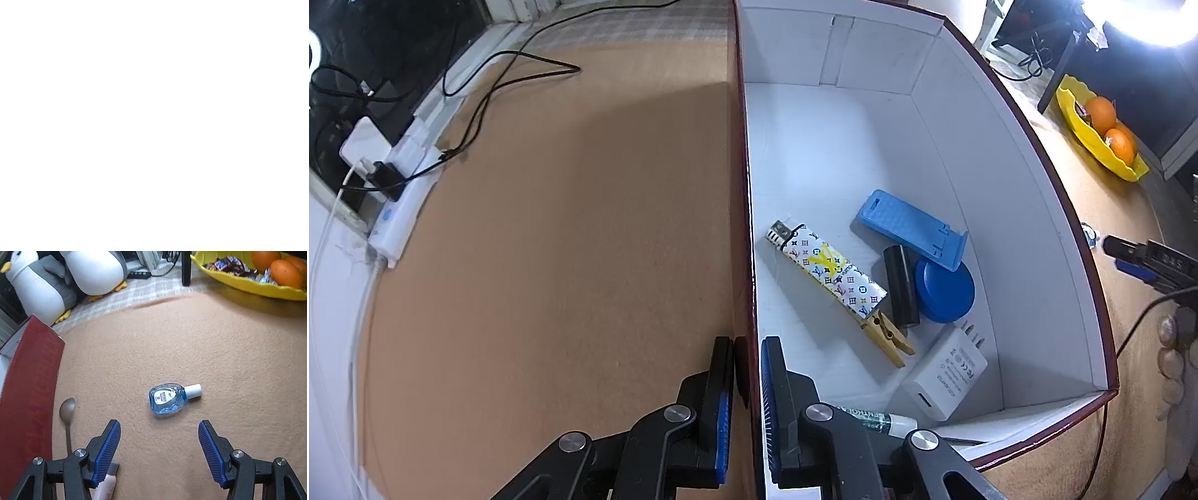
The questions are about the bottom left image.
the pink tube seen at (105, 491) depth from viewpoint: 0.132 m.
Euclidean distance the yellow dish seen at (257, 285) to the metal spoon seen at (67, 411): 0.331 m.
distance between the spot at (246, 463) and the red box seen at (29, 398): 0.268 m.
